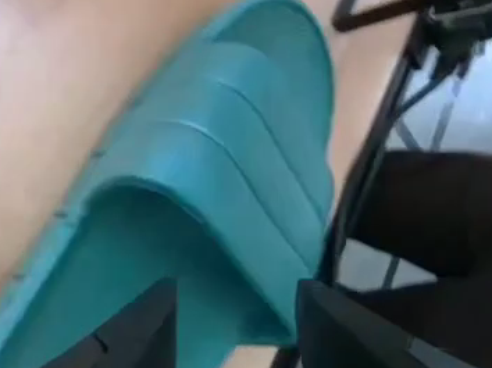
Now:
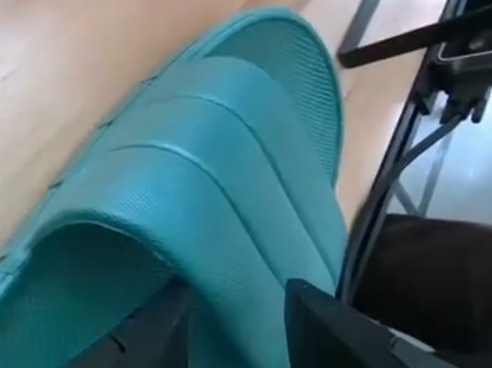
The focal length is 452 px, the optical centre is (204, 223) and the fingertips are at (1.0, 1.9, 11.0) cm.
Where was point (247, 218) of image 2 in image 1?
[251, 182]
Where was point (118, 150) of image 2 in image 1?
[148, 126]
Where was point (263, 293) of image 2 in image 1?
[267, 240]
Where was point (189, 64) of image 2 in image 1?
[201, 46]
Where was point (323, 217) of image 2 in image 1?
[315, 177]
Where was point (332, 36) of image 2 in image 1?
[326, 7]
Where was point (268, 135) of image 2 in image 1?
[268, 111]
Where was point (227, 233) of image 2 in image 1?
[235, 194]
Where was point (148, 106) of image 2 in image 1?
[169, 86]
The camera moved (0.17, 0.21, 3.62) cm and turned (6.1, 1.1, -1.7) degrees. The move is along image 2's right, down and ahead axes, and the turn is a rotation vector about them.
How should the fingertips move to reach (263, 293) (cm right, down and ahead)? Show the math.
In image 1: (267, 240)
Lens distortion: small
Without the rotation = (267, 240) rotated by (-6.1, -1.1, 1.7) degrees = (257, 290)
Shift in x = 257 - 263 = -6 px, too small to triangulate
Estimated depth ≈ 11.6 cm
Right of the camera = (x - centre x) · depth / focal length = (263 - 204) · 11.6 / 452 = 1.5 cm
Down from the camera = (y - centre y) · depth / focal length = (293 - 223) · 11.6 / 452 = 1.8 cm
Offset = (right, down, depth) - fingertips = (1.5, 1.8, 11.6) - (1.0, 1.9, 11.0) = (0.5, -0.1, 0.6) cm
If I closed now, would that point be between the fingertips? maybe
